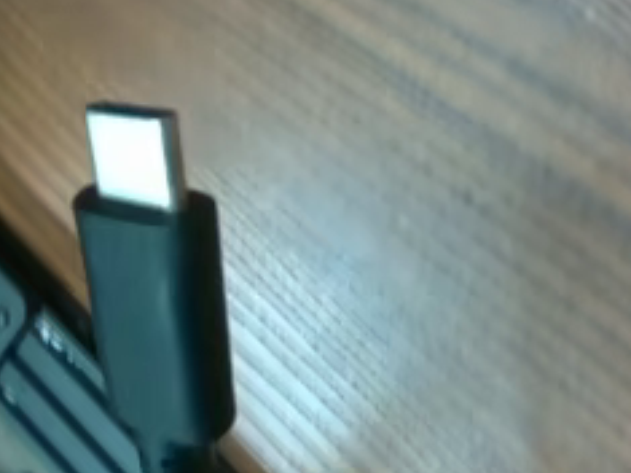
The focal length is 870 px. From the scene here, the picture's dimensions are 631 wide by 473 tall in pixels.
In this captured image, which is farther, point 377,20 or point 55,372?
point 55,372

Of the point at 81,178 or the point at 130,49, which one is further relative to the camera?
the point at 81,178

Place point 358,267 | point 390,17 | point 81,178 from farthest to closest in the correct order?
point 81,178 > point 358,267 > point 390,17

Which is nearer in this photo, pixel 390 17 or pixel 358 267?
pixel 390 17

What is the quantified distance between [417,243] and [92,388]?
144 mm

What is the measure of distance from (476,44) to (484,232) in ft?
0.19

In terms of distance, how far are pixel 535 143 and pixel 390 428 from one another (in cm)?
11.1

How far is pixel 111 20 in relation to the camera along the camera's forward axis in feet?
1.03

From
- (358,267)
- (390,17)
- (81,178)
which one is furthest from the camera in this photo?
(81,178)

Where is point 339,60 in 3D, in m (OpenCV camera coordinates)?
(0.007, -0.057, 0.287)

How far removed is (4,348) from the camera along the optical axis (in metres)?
0.34

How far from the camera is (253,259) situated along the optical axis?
0.32m

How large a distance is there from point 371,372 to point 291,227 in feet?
0.19

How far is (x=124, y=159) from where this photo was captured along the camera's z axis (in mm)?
76

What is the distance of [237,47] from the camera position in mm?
299

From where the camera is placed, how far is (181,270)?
7.8cm

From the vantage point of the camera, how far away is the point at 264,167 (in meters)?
0.31

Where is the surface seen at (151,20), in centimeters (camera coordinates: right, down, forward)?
(-5.9, -7.7, 30.8)

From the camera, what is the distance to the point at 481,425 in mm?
300

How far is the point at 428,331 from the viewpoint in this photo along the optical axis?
0.980ft

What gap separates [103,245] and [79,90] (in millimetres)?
263

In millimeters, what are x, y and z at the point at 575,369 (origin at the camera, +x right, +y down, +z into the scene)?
(80, 42, 284)

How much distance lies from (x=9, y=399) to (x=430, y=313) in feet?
0.61
